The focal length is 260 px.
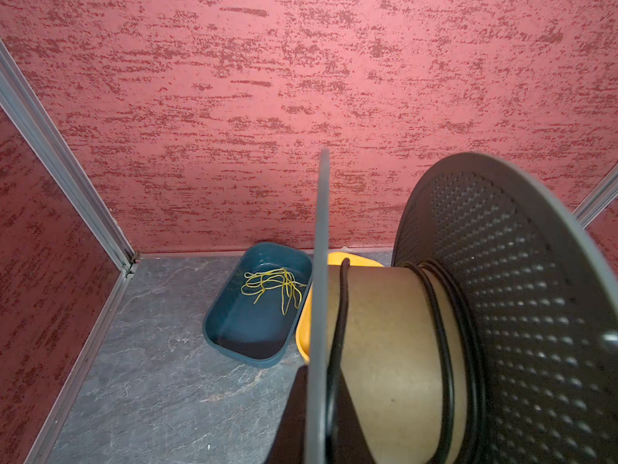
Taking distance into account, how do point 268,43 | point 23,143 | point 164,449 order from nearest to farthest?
point 268,43 < point 164,449 < point 23,143

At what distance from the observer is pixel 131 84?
427 mm

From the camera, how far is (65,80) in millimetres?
422

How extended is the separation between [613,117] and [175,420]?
987 mm

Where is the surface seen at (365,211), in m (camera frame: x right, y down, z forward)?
(0.139, -0.047, 0.635)

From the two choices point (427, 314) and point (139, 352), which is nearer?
point (427, 314)

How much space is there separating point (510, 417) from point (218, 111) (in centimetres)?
50.4

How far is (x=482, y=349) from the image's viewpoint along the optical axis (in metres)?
0.104

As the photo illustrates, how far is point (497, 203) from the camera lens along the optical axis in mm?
97

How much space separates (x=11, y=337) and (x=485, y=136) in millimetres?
889

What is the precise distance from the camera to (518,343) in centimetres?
8.6

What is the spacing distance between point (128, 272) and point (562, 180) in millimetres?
1078

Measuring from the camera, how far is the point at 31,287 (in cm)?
45.7

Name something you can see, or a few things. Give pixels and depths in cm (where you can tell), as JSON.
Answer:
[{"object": "brown core", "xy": [387, 341]}, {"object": "blue tub", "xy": [255, 321], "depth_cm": 55.2}, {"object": "black cable", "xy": [442, 342]}]

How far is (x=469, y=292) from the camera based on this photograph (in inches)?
4.46

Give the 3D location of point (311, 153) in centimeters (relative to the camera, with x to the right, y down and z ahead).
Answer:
(0.6, -14.6, 52.0)

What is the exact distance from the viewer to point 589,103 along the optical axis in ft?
1.581

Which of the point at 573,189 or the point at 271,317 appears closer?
the point at 271,317
